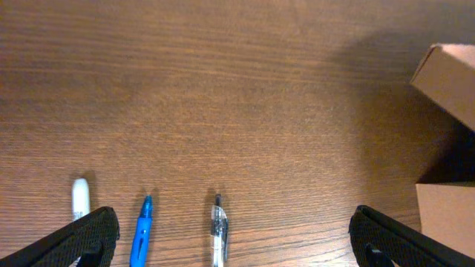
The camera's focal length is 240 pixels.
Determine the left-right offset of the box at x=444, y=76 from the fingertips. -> right: 18.3cm
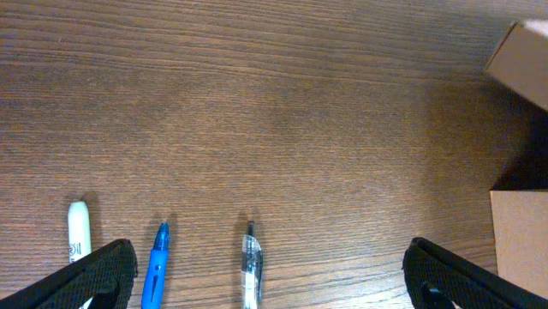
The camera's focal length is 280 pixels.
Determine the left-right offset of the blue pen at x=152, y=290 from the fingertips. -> left: 7.5cm
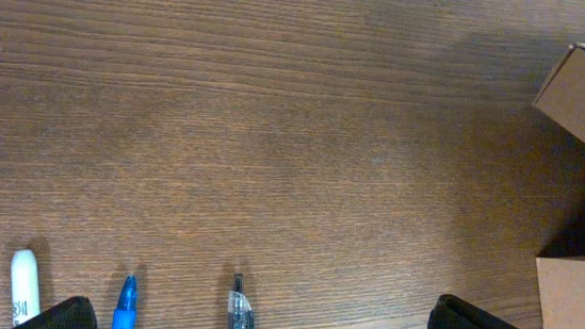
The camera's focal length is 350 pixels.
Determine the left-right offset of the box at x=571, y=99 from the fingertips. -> right: 18.4cm
